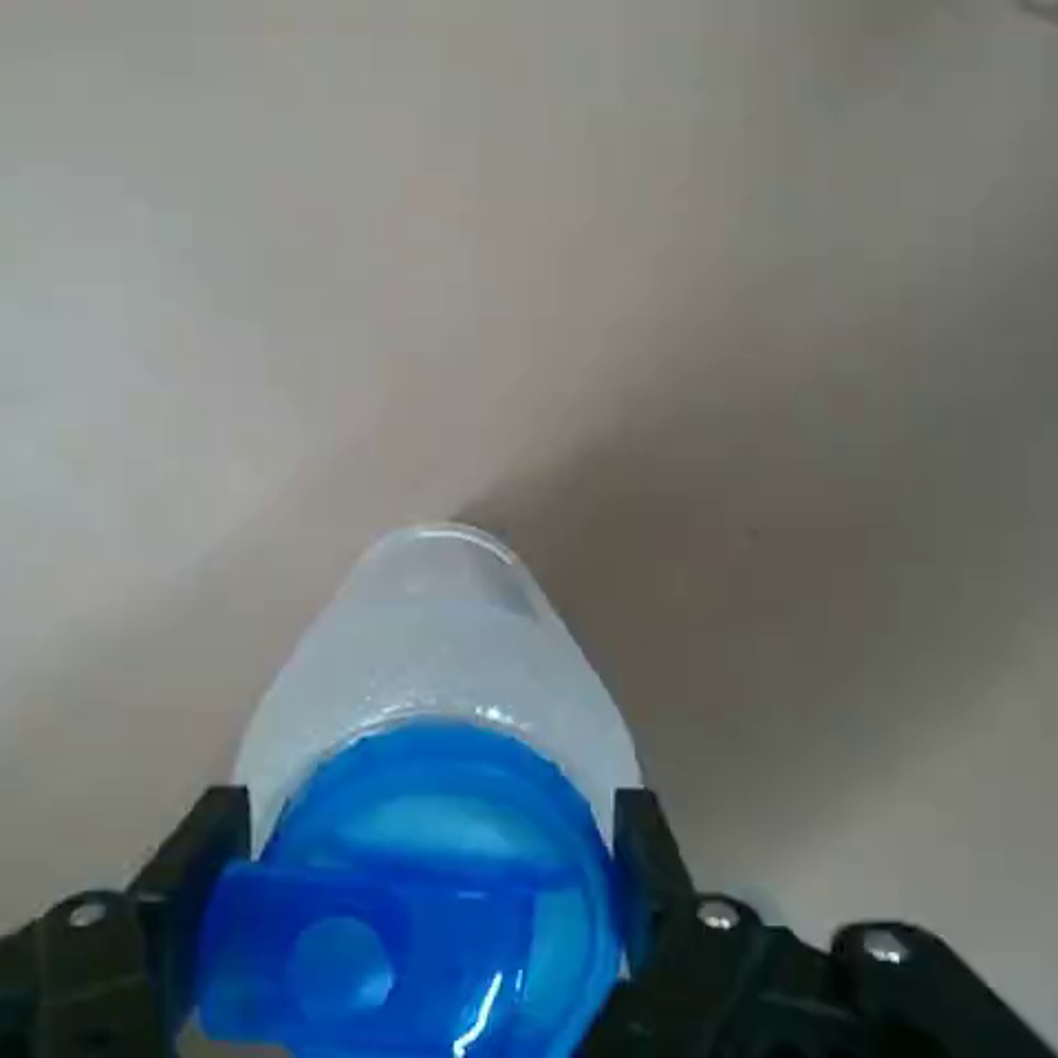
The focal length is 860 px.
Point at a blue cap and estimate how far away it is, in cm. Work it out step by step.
Pixel: (424, 904)
Endpoints: (217, 890), (611, 890)
Span in pixels = 611 - 217 = 394 px
Actual span ~ 5.9 cm
Depth = focal length * actual span / span in pixels = 860 * 5.9 / 394 = 12.9 cm
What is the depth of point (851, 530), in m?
0.47
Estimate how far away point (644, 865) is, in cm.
11.8
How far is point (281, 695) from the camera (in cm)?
18.1
